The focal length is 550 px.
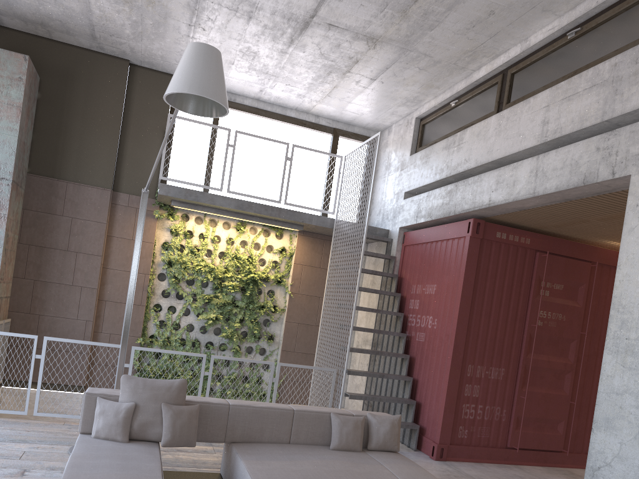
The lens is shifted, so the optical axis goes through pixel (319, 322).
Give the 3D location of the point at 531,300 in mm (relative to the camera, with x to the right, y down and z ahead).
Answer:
(2802, -277, 7216)

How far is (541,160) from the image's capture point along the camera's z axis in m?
5.62

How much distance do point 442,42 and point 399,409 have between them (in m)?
4.78

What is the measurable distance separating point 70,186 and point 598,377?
813 cm

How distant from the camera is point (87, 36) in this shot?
7.71 meters

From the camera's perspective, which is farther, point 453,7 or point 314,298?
point 314,298

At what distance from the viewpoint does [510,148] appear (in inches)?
242

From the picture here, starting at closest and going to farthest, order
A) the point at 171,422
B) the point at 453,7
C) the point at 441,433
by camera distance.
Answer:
the point at 171,422 < the point at 453,7 < the point at 441,433

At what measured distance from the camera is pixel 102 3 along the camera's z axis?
6732 millimetres

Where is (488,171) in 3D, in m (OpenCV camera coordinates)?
(2.01, -1.78, 6.50)

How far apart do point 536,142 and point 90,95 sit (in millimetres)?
6369

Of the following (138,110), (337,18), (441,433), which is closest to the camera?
(337,18)

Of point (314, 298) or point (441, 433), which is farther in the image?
point (314, 298)

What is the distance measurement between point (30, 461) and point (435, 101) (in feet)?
22.9

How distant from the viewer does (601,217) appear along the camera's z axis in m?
6.17

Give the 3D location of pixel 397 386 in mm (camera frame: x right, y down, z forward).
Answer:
(1138, 937, 7950)

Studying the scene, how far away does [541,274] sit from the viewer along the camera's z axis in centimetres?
723

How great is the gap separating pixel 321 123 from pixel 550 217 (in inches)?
183

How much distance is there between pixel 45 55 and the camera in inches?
313

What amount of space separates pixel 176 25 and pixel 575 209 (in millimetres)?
5410

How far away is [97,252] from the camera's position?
8.32 m

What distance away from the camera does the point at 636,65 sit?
182 inches
